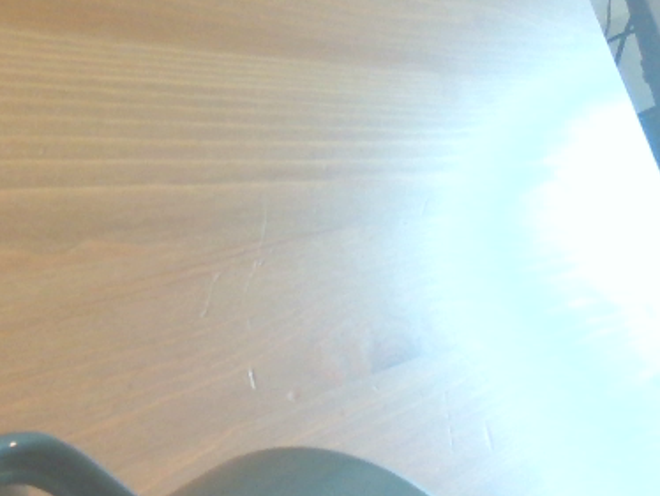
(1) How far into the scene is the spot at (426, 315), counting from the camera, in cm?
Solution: 37.0cm.
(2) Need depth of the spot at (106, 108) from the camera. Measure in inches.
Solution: 10.7in.
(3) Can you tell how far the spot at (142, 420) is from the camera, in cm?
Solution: 24.0cm.
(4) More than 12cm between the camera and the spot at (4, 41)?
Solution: Yes.
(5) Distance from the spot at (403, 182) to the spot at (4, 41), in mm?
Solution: 180mm.
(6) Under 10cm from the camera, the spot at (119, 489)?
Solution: No.
